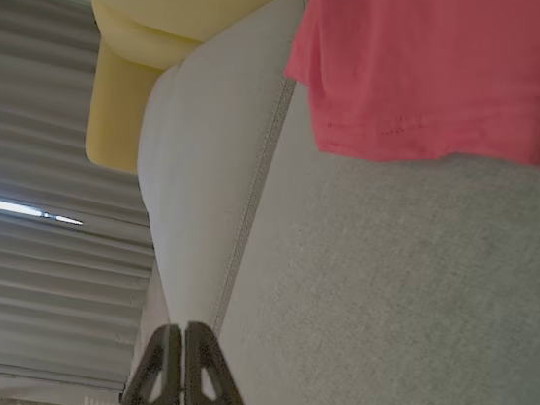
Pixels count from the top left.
Would you say pixel x=329, y=39 or the garment at x=463, y=36 is farther from the camera? Answer in a sentence.

As for pixel x=329, y=39 and the garment at x=463, y=36, the farther away is pixel x=329, y=39.

Need the closer of pixel x=492, y=305 and pixel x=60, y=294 to the camera. Answer in a sentence.

When pixel x=492, y=305 and pixel x=60, y=294 are compared by distance to the camera, the closer is pixel x=492, y=305.

Tell me how far it is between the garment at x=463, y=36 and pixel x=27, y=176. Answer in a sentence.

The vector from the garment at x=463, y=36 to pixel x=27, y=176 has a length of 370.8 centimeters.

what is distance of pixel x=27, y=176 to the camera
Answer in a sentence.

Seen from the camera, pixel x=27, y=176 lies at a depth of 339.8 centimeters.

Give me the range from the camera to pixel x=194, y=88. Answer in a sentence.

By my estimate, pixel x=194, y=88 is 109.6 centimeters from the camera.

